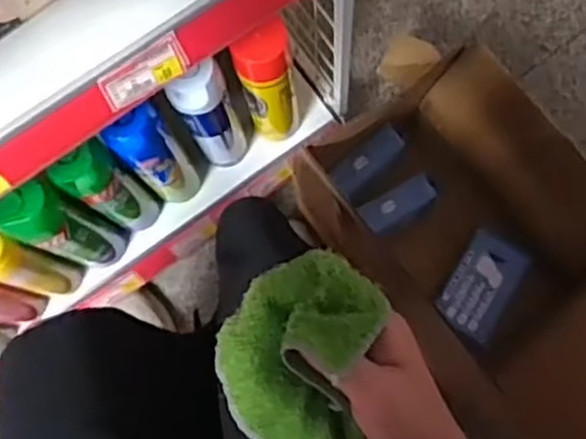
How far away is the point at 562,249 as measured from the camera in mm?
981

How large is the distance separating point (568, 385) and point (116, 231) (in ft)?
2.15

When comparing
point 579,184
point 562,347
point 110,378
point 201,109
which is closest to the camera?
point 110,378

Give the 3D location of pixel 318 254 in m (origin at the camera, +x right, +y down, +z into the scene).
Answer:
(0.016, 0.020, 0.432)

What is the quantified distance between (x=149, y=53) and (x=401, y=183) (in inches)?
18.94

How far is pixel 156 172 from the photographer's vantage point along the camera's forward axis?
838 millimetres

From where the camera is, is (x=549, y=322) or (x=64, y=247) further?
(x=549, y=322)

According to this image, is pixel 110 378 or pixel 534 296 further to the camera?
pixel 534 296

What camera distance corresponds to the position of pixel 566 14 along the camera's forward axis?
112.3 centimetres

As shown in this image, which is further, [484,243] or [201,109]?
[484,243]

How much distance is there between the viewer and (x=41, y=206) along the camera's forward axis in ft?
2.35

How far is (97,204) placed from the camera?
81.2 cm

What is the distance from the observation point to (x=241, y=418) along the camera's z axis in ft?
1.45

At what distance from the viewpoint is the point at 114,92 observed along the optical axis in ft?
2.03

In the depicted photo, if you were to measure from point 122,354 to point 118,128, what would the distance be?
9.15 inches

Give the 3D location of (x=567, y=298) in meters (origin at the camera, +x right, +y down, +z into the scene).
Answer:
(0.379, 0.109, 1.000)

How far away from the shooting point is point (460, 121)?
1.01 metres

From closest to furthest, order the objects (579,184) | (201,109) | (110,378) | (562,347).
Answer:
(110,378), (201,109), (579,184), (562,347)

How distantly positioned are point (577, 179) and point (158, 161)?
20.83 inches

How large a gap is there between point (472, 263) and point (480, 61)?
281 mm

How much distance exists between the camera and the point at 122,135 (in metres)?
0.73

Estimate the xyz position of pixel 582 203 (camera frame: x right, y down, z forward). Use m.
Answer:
(0.378, -0.020, 0.934)

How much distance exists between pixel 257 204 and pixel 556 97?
25.78 inches
